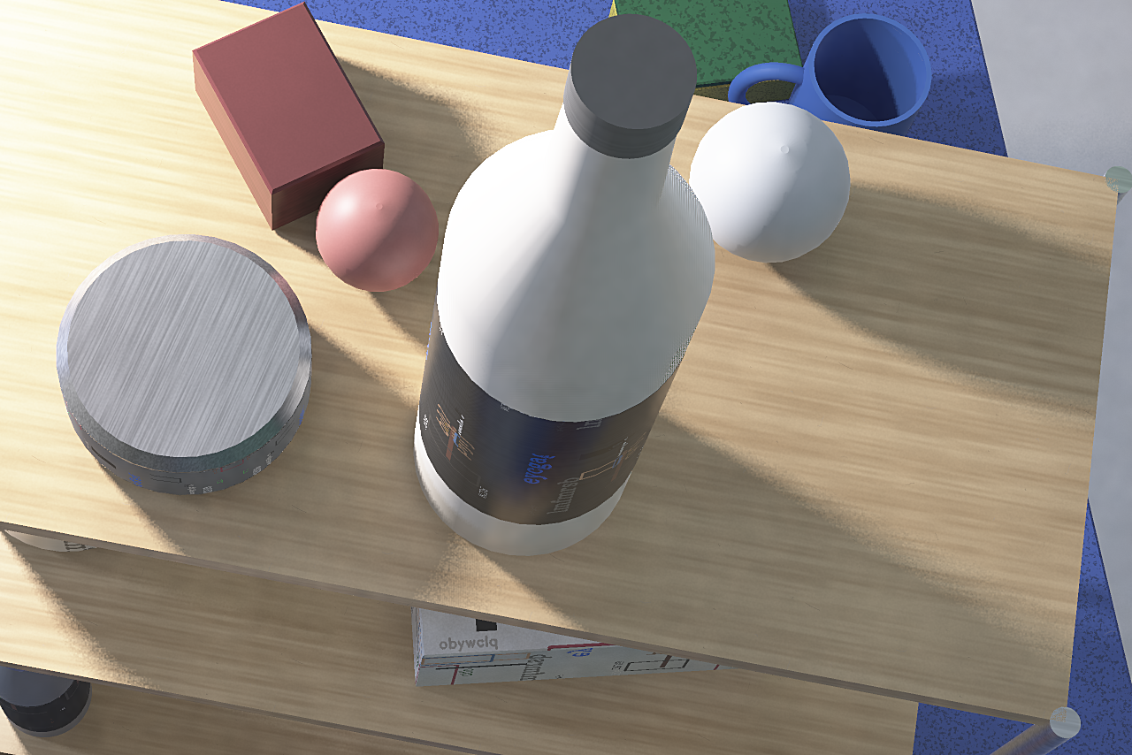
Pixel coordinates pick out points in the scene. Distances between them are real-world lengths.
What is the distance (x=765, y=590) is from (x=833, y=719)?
9.92 inches

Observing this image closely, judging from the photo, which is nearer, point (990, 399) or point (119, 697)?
point (990, 399)

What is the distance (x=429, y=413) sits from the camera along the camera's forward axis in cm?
79.0

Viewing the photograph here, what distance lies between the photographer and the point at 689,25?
144.1 centimetres

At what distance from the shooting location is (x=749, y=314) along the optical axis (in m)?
0.893

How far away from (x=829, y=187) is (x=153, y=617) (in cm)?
38.7

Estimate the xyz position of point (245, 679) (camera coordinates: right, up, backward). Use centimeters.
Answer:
(-13.9, -13.1, -107.3)

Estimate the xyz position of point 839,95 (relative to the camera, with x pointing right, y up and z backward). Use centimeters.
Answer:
(16.3, 16.7, -147.5)

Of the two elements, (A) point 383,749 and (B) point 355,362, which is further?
(A) point 383,749

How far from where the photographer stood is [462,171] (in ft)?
2.950

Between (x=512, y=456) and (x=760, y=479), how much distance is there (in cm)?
14.8

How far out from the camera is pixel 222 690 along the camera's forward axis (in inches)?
42.15

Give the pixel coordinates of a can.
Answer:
(185, 363)

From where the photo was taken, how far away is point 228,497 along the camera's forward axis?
2.791 ft

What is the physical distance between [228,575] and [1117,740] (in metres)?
0.544

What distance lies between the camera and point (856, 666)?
2.803 ft

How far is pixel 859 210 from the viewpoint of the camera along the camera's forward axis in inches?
35.85

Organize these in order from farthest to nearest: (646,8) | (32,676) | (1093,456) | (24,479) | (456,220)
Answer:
(1093,456), (646,8), (32,676), (24,479), (456,220)
